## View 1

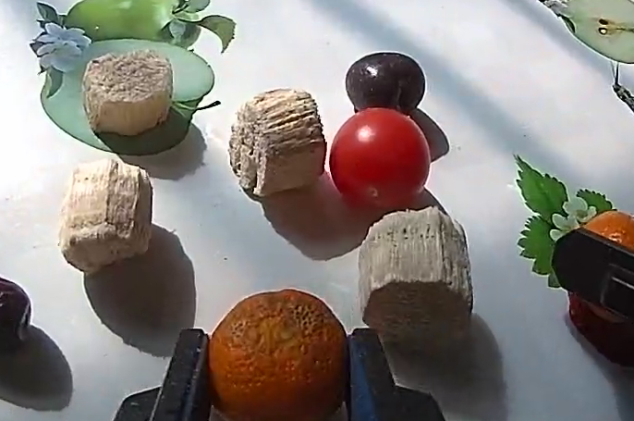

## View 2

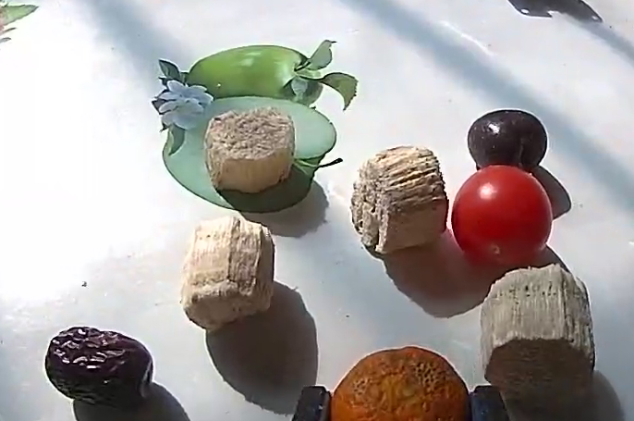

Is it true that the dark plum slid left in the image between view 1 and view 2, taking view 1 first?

no

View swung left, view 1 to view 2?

yes

